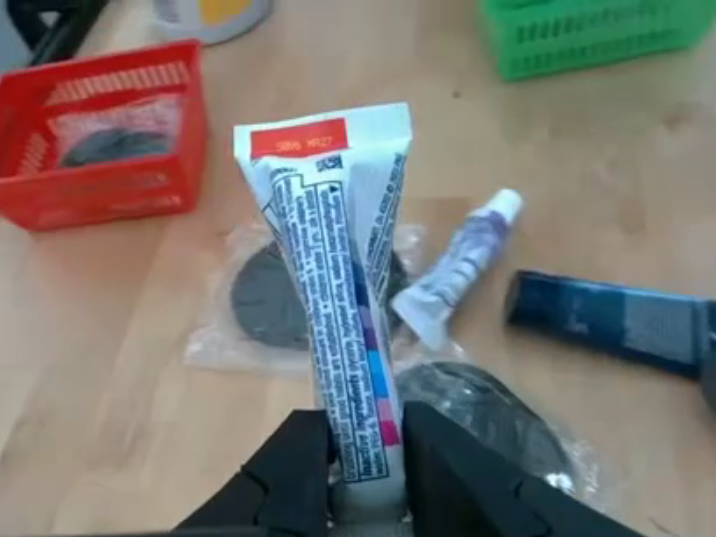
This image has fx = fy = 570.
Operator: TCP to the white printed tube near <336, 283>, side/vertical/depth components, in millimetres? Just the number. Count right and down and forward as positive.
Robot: (-6, -28, -4)
